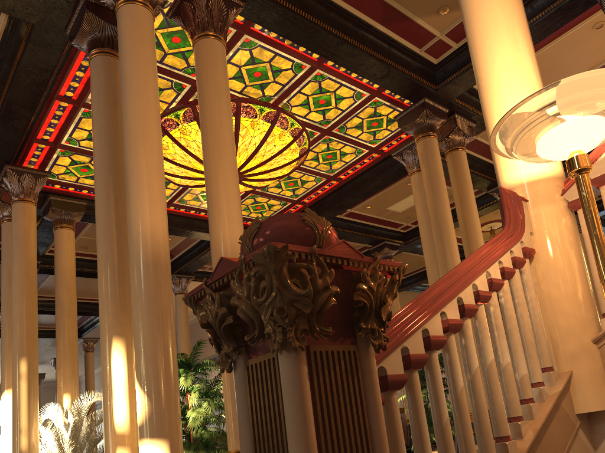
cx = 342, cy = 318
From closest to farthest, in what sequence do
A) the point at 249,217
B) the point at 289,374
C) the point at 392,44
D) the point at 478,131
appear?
1. the point at 289,374
2. the point at 392,44
3. the point at 478,131
4. the point at 249,217

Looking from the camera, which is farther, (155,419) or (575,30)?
(575,30)

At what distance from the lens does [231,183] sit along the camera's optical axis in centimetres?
530

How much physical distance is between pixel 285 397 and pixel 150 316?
3.47m

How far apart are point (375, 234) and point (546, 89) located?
12534mm

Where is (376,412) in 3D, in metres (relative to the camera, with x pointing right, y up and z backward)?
(0.10, -0.26, -1.42)

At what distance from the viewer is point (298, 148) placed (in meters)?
9.23

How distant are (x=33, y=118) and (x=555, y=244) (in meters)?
8.08

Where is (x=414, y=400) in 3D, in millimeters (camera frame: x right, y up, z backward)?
(250, -283, -1765)

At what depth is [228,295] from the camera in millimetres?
1411

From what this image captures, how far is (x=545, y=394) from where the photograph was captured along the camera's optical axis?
93.1 inches

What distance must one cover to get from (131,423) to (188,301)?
3842 millimetres

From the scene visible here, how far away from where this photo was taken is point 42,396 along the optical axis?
1249 inches

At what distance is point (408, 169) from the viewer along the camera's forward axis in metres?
9.60

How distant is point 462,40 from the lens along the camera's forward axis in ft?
24.6

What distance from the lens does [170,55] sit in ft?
22.7

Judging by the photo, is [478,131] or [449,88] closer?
[449,88]

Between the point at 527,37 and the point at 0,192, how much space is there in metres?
9.17

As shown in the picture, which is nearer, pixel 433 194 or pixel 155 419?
pixel 155 419

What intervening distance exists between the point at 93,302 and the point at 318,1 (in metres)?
13.6

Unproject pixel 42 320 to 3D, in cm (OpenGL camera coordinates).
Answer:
(-1064, -10, -1821)

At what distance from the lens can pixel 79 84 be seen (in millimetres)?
7194

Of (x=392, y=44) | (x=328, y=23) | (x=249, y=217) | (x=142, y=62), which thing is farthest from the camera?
(x=249, y=217)
